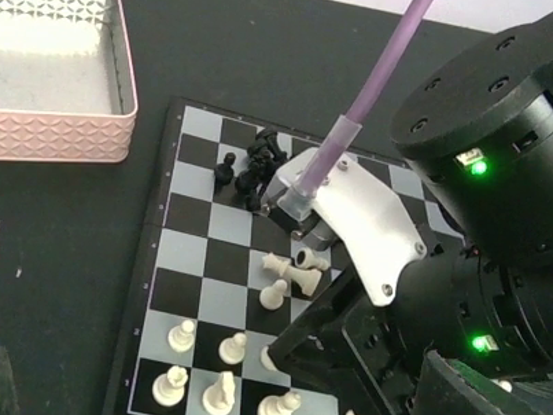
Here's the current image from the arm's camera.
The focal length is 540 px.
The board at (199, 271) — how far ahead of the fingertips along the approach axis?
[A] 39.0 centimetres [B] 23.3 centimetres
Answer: B
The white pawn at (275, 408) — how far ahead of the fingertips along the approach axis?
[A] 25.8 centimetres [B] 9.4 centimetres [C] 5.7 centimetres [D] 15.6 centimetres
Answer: D
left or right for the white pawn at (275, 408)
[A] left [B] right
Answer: B
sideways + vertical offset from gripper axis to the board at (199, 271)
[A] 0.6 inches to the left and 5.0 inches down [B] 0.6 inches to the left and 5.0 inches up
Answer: A
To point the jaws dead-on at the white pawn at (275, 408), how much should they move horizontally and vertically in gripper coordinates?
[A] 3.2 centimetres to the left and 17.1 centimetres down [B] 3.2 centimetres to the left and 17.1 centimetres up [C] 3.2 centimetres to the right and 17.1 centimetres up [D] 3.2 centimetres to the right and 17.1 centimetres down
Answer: D
